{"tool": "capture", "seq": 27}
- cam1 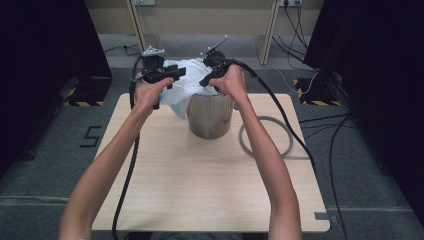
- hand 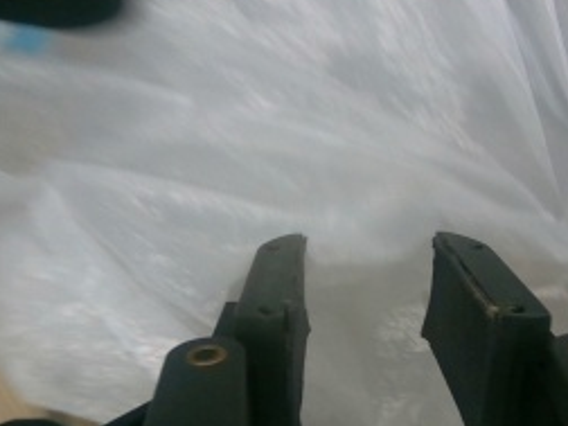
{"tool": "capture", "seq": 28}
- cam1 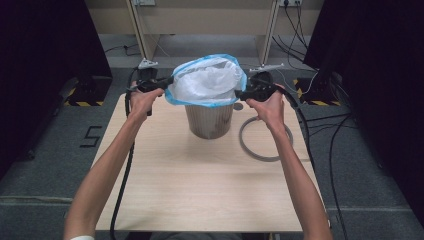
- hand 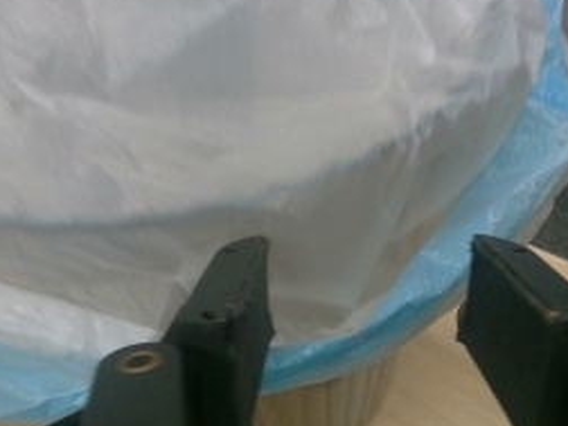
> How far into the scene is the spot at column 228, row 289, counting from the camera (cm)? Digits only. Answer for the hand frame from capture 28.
8.1
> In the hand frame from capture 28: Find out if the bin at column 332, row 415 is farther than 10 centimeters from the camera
Yes.
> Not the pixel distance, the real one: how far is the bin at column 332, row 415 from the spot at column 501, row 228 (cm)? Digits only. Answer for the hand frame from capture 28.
15.7
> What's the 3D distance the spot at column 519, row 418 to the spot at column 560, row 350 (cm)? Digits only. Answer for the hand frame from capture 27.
1.6
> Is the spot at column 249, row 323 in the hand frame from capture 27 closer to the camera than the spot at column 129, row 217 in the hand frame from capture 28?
Yes.
